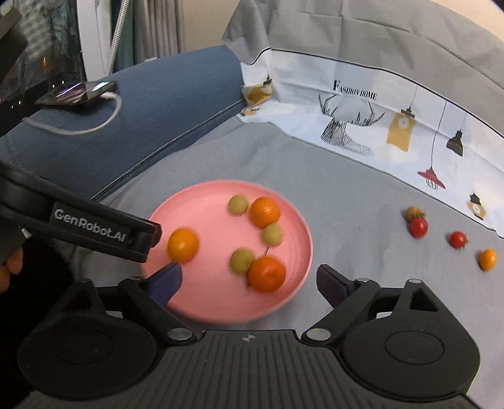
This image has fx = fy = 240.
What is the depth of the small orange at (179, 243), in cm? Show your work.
Actual size ≈ 3.4 cm
Edge pixels: (168, 241), (198, 249)
Size in the image = sqrt((198 - 168)^2 + (249 - 241)^2) = 31 px
Distance = focal length * actual size / size in the image = 240 * 3.4 / 31 = 26.3 cm
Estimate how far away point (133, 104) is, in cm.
29.1
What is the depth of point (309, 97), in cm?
55.0
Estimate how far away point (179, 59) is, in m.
0.406
